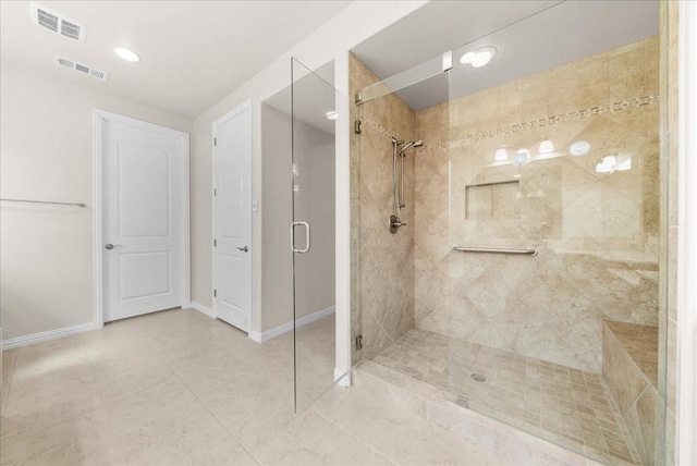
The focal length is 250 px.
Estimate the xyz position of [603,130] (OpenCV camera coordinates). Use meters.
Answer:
(1.70, -0.69, 1.68)

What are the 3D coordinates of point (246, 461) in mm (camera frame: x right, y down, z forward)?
(-454, 1018, 1126)

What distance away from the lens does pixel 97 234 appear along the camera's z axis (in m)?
2.62

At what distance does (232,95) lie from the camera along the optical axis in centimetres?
269

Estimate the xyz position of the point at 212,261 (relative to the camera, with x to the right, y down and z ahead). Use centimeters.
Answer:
(-158, 34, 294)

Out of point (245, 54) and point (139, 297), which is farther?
point (139, 297)

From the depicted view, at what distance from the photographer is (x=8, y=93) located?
86.0 inches

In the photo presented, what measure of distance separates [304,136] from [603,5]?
1.83 metres

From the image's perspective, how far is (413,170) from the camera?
2498 millimetres

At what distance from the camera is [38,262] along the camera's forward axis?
91.2 inches

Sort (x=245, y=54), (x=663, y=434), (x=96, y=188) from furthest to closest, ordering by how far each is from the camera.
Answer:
(x=96, y=188) > (x=245, y=54) > (x=663, y=434)

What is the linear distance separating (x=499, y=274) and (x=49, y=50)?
405cm

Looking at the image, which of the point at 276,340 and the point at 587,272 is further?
the point at 276,340

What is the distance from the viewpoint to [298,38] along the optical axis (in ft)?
6.33

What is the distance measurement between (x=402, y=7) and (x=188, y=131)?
2991 mm

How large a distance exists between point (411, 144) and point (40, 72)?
3.43 metres

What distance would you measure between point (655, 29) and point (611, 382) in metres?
2.01

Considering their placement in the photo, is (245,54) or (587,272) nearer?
(587,272)

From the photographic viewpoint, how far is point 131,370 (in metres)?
1.84

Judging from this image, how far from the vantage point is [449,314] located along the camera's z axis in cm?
231

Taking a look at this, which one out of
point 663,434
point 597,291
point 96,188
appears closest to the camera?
point 663,434

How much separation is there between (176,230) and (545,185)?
12.8ft

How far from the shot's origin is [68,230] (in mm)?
2473
